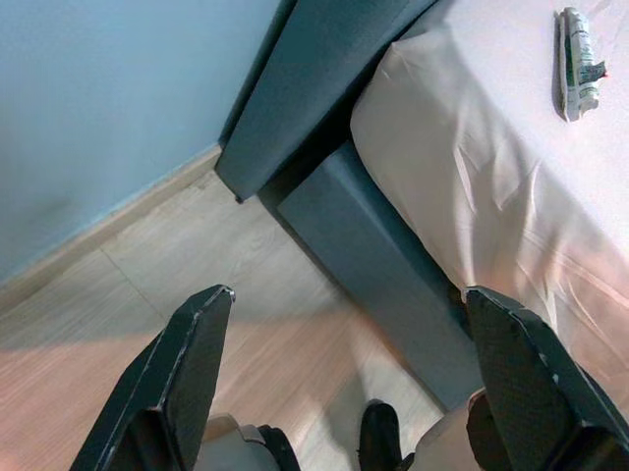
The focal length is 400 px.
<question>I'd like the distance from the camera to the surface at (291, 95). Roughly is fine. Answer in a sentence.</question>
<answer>The z-distance from the camera to the surface at (291, 95) is 45 centimetres.</answer>
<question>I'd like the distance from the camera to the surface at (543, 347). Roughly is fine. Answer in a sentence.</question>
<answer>The z-distance from the camera to the surface at (543, 347) is 8 centimetres.</answer>
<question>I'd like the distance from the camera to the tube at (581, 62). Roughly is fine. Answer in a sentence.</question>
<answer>The z-distance from the camera to the tube at (581, 62) is 39 centimetres.</answer>
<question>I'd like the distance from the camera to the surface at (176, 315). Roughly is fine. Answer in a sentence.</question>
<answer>The z-distance from the camera to the surface at (176, 315) is 9 centimetres.</answer>
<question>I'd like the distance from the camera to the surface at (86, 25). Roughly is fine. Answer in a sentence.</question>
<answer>The z-distance from the camera to the surface at (86, 25) is 23 centimetres.</answer>
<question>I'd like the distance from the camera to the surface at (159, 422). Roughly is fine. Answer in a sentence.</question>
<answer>The z-distance from the camera to the surface at (159, 422) is 7 centimetres.</answer>
